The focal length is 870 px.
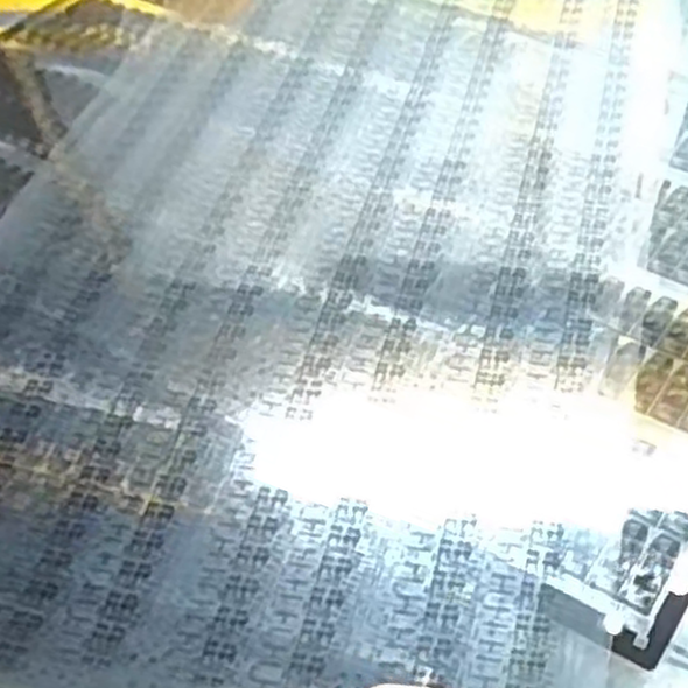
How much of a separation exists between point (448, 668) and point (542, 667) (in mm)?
31

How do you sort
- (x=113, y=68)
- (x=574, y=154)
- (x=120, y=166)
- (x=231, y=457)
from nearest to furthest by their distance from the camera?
(x=231, y=457), (x=574, y=154), (x=120, y=166), (x=113, y=68)

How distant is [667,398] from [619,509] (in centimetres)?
5.2

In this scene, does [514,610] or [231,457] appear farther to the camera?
[231,457]

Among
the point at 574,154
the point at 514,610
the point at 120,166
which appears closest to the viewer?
the point at 514,610

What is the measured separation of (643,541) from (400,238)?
18.2cm

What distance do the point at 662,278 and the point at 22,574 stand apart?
0.277 meters

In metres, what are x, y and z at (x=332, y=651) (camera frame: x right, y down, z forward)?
(-0.004, 0.103, 0.284)

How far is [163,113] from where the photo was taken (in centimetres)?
50.5

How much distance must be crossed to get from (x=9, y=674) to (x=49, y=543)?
0.048 meters

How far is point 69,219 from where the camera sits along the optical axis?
45.0cm

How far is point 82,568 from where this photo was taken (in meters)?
0.326

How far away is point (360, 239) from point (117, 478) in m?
0.149

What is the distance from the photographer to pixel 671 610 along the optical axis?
0.266 metres

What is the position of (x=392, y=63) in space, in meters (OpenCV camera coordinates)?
(0.030, -0.152, 0.504)

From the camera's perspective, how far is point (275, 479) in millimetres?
331

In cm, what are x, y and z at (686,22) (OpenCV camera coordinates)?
(19.5, -18.1, 49.3)

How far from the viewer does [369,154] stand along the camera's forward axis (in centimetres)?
45.2

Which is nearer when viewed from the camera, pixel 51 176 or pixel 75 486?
pixel 75 486

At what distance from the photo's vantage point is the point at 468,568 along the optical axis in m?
0.292

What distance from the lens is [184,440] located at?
1.155 feet

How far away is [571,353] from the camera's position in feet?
1.114

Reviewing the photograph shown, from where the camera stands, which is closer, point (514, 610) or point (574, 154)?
point (514, 610)
